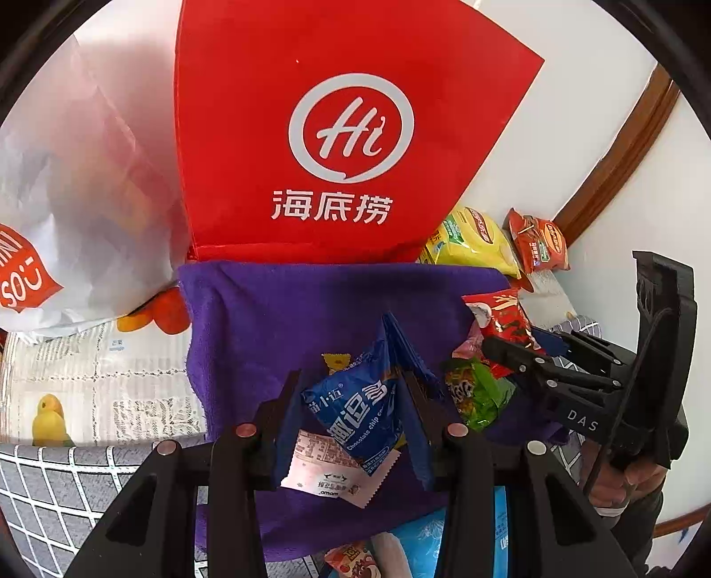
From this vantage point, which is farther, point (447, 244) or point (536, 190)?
point (536, 190)

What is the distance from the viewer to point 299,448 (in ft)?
0.482

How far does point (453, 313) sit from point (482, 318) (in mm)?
91

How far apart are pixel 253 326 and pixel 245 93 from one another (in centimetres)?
16.7

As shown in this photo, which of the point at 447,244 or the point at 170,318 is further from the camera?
the point at 447,244

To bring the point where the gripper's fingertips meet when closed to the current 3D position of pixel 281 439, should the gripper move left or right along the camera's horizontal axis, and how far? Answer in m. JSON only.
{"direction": "left", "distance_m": 0.021}

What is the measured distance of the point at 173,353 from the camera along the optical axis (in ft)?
0.624

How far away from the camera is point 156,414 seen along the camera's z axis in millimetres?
158

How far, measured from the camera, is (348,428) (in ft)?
0.363

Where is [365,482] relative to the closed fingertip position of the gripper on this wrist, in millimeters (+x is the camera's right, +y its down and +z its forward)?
(10, 79, 25)

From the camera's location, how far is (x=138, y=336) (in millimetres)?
186

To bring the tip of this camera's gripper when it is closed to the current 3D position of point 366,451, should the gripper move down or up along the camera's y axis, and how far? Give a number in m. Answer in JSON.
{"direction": "down", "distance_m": 0.029}

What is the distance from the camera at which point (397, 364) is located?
123 millimetres

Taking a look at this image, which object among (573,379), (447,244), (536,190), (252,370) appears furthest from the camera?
(536,190)

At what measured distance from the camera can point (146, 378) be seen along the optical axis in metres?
0.170

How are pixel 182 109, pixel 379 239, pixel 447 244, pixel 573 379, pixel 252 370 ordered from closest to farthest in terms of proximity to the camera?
1. pixel 182 109
2. pixel 573 379
3. pixel 252 370
4. pixel 379 239
5. pixel 447 244

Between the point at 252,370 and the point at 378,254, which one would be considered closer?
the point at 252,370

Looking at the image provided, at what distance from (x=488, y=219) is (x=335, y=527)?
42.2cm

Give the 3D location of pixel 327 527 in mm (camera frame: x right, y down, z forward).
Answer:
(-14, 133, 127)

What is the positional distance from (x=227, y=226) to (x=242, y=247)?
26 mm

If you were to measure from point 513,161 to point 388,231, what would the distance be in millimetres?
287

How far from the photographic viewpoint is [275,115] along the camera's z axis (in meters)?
0.126

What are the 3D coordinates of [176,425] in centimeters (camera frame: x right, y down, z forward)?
(-12.9, 8.6, 15.9)

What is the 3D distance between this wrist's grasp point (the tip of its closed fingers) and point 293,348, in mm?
95

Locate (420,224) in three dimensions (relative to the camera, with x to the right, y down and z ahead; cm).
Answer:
(6.4, -7.9, 23.7)

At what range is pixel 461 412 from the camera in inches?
8.42

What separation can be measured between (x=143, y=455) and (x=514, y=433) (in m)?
0.323
